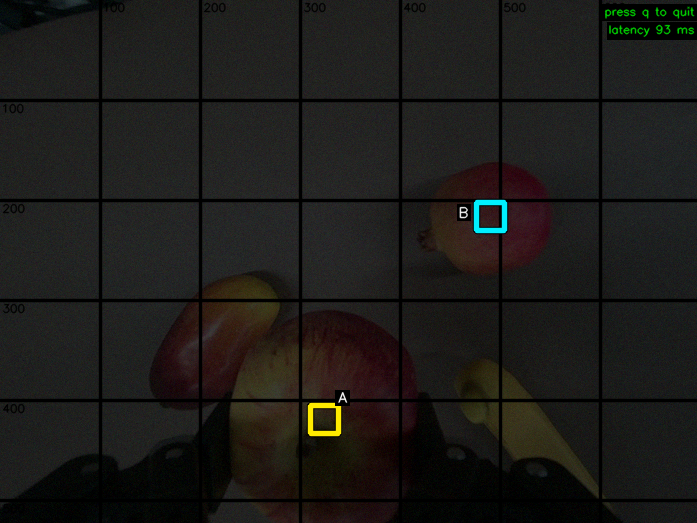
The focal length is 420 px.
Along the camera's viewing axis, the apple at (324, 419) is 12.7 centimetres out.
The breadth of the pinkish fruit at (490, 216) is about 7.7 centimetres.
